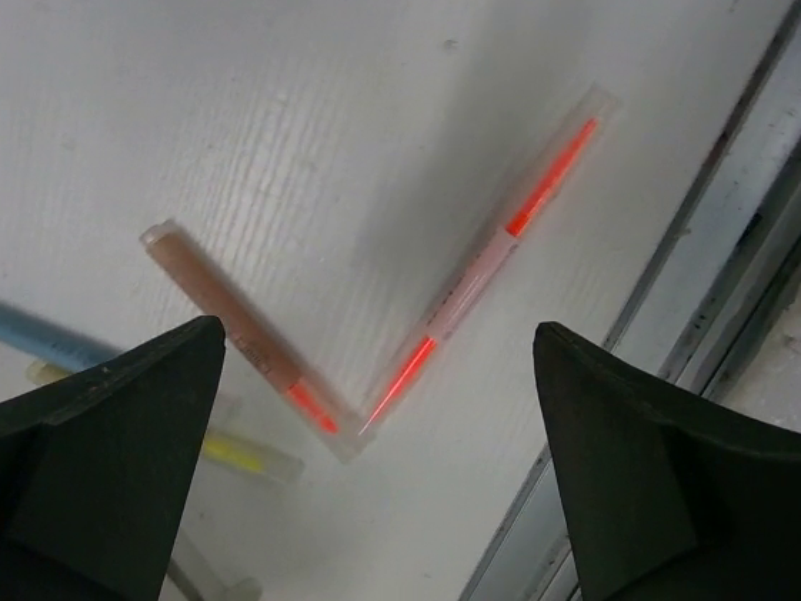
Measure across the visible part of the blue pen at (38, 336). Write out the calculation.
True size: about 1.5 cm
Edges: (31, 354), (45, 320)
Size in pixels = sqrt((45 - 31)^2 + (354 - 320)^2) = 37 px
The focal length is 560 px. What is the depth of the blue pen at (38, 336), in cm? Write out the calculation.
Distance = focal length * true size / size in pixels = 560 * 1.5 / 37 = 22.7 cm
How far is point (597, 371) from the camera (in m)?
0.10
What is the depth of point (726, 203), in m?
0.20
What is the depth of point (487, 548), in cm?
23.7
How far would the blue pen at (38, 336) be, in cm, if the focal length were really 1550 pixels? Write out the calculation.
Distance = focal length * true size / size in pixels = 1550 * 1.5 / 37 = 62.8 cm
